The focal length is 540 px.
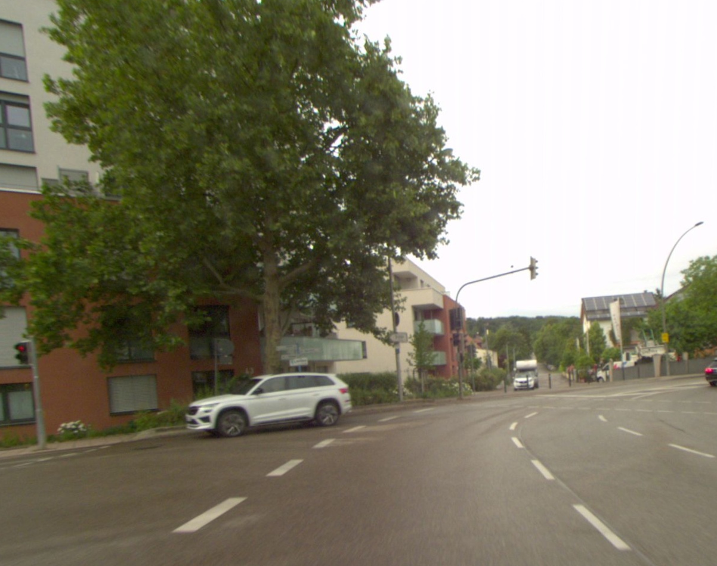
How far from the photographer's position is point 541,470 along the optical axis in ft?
26.4

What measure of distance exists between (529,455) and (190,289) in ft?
48.6

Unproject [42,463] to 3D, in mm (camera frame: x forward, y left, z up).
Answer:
(13432, 7214, -4274)

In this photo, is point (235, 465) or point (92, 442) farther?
point (92, 442)

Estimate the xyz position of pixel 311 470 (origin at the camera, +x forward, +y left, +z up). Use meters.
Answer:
(9.39, 0.79, -3.29)

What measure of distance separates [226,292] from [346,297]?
4462 millimetres

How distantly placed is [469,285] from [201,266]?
1105 centimetres

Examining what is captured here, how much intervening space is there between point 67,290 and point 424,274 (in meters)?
39.3

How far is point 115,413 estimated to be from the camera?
75.8 feet

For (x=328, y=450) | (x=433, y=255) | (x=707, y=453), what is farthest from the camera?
(x=433, y=255)

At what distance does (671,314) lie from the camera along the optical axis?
3823 centimetres

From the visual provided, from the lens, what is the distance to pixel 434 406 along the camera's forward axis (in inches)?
864

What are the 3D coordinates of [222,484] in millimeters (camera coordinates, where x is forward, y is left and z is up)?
(8621, 2101, -3186)

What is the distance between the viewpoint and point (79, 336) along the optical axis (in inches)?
905

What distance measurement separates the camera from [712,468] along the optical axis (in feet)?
23.9

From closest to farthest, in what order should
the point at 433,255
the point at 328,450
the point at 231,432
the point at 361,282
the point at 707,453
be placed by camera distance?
the point at 707,453
the point at 328,450
the point at 231,432
the point at 433,255
the point at 361,282

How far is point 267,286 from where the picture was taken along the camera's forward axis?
2348 cm

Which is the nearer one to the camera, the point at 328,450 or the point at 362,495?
the point at 362,495

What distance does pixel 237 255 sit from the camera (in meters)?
21.3

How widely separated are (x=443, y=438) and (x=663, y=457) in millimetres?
5301

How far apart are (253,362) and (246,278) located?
16.8 ft

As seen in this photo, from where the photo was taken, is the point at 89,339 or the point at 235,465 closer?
the point at 235,465

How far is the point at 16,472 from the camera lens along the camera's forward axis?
12084 mm
